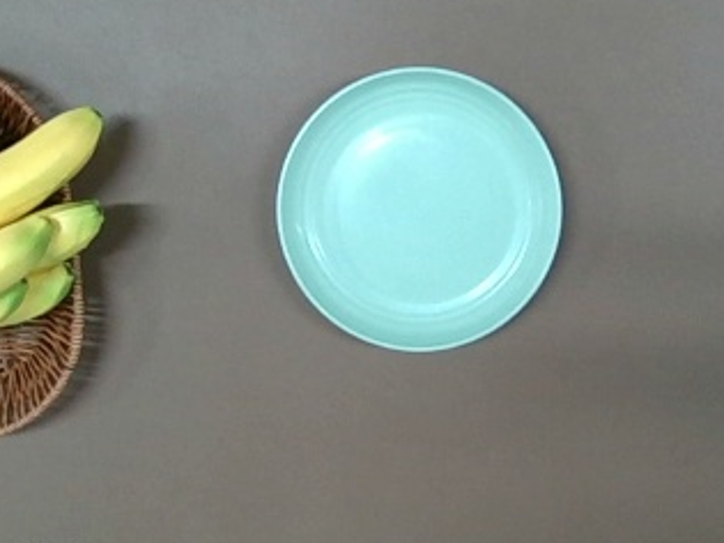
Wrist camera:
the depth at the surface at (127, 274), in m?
0.673 m
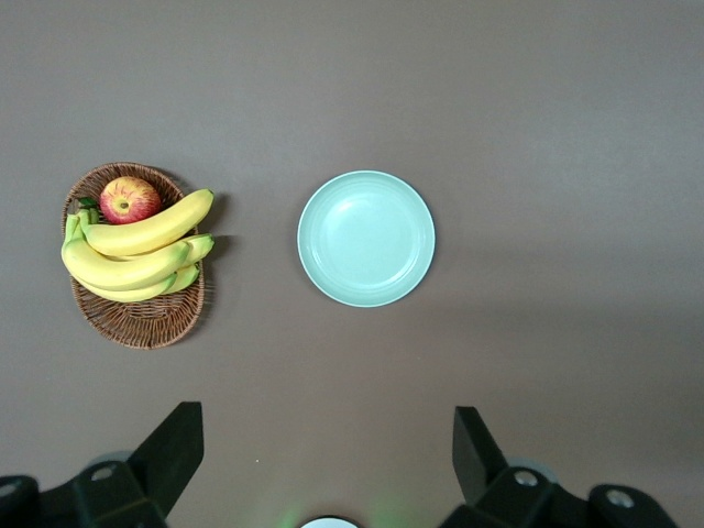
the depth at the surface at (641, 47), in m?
0.580 m
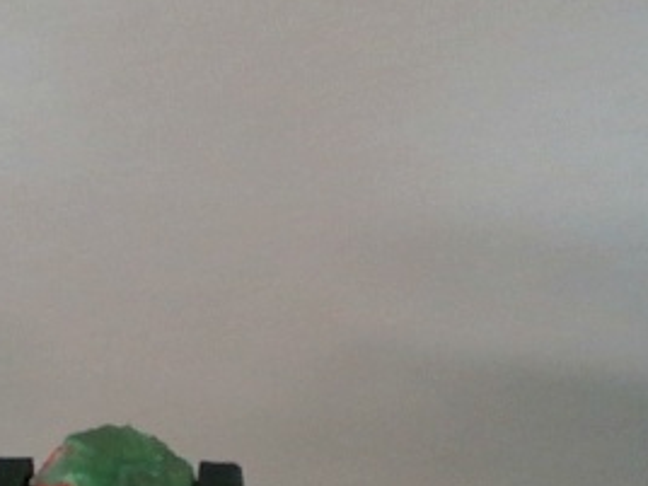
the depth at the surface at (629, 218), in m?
0.398 m
